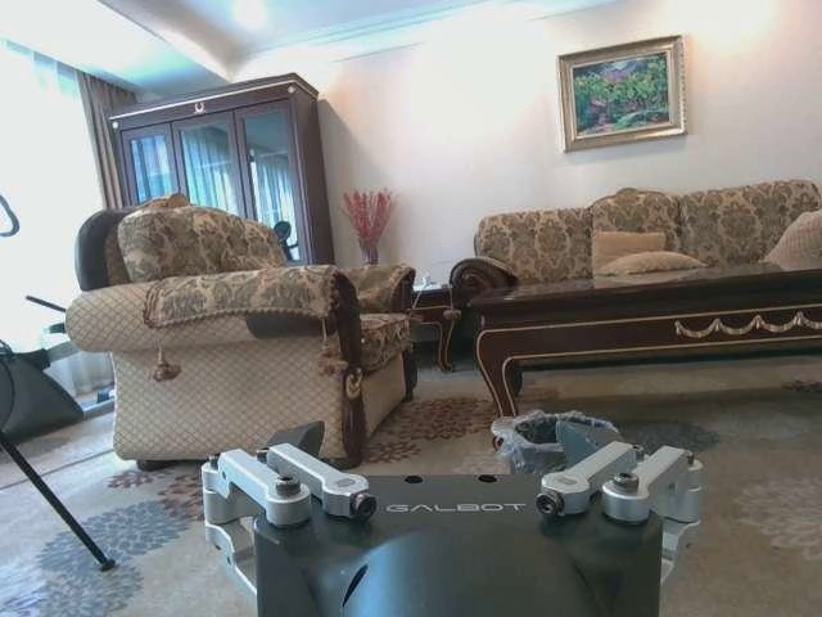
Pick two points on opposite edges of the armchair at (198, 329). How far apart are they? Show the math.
Physical size ≈ 120.2 cm
Endpoints: (67, 327), (407, 333)
Size in the image = √((407 - 67)² + (333 - 327)²) = 340 px
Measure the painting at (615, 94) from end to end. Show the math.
Physical size ≈ 78.7 cm
Endpoints: (561, 102), (683, 84)
Size in the image = √((683 - 561)² + (102 - 84)²) = 123 px
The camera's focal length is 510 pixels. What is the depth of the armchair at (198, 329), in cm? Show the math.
Depth = focal length × physical size / size in the image = 510 × 120.2 / 340 = 180.3 cm
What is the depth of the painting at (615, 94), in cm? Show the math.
Depth = focal length × physical size / size in the image = 510 × 78.7 / 123 = 326.3 cm
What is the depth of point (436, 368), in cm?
322.8
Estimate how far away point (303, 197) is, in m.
3.58
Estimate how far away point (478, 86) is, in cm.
364.5
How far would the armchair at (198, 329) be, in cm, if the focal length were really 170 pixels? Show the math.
Depth = focal length × physical size / size in the image = 170 × 120.2 / 340 = 60.1 cm
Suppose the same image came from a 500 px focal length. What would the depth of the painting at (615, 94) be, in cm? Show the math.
Depth = focal length × physical size / size in the image = 500 × 78.7 / 123 = 319.9 cm
